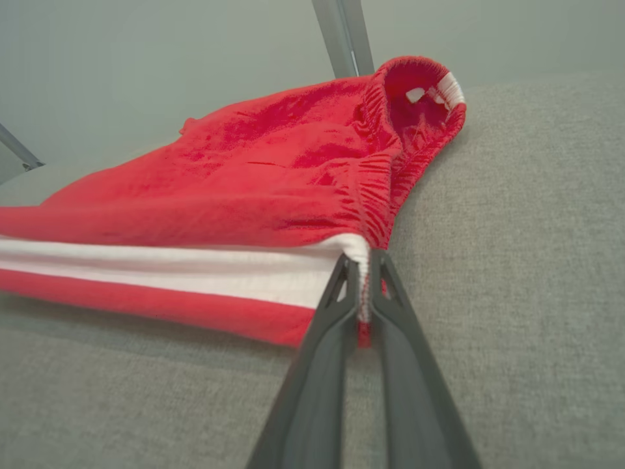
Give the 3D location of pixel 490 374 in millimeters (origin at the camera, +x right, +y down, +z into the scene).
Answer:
(64, 50, 107)

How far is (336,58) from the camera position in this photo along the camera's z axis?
1.717 ft

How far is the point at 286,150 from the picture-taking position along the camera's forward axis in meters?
0.210

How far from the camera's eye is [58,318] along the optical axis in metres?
0.212

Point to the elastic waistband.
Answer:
(388, 165)

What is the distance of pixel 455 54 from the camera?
460 millimetres

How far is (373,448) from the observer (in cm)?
10.7

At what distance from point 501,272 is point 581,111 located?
13.9 centimetres

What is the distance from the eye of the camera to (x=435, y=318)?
0.416ft

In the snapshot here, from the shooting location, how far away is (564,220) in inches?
5.30

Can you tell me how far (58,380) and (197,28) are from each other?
0.560 m

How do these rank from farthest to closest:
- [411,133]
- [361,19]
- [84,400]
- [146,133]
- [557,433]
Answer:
[146,133], [361,19], [411,133], [84,400], [557,433]

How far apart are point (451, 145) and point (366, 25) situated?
38.3 centimetres

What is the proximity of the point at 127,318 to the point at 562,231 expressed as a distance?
228mm

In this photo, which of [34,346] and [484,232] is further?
[34,346]

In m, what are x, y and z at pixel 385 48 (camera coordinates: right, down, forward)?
(0.115, -0.295, 0.492)

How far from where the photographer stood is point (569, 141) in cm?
16.6

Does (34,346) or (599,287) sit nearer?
(599,287)
